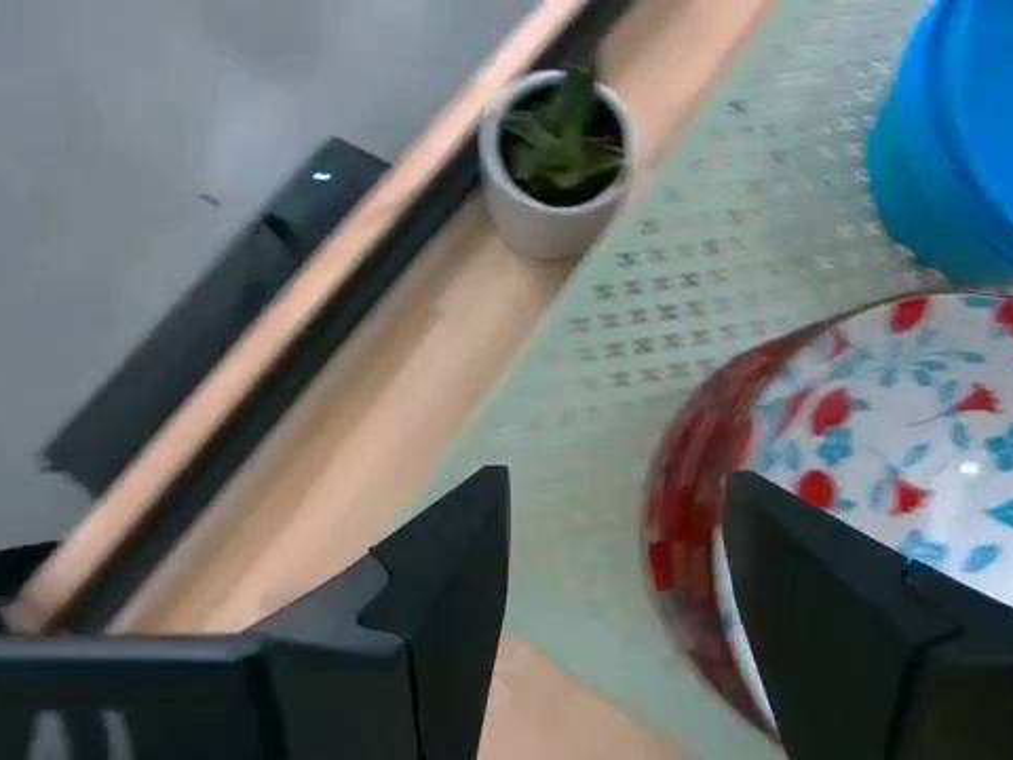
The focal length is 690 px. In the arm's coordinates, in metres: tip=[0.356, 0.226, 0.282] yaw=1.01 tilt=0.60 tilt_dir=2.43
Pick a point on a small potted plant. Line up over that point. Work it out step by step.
Small potted plant: pixel (560, 136)
Where the gripper would land: (560, 532)
Offset right in the image: about 0.003 m
Offset up in the image: about 0.185 m
Image right, in the arm's axes = (cos(yaw), sin(yaw)) = (cos(1.01), sin(1.01)) = (0.532, 0.847)
Image up, in the arm's axes = (-sin(yaw), cos(yaw)) = (-0.847, 0.532)
Move = offset right * image right + offset up * image up = 0.003 * (0.532, 0.847) + 0.185 * (-0.847, 0.532) = (-0.155, 0.101) m
Goal = tip + move = (0.356, 0.226) + (-0.155, 0.101) = (0.201, 0.327) m
Distance to move = sqrt((-0.155)^2 + 0.101^2) = 0.185 m
Lined up before moving (within 0.02 m)? 0.185 >= 0.02, so no
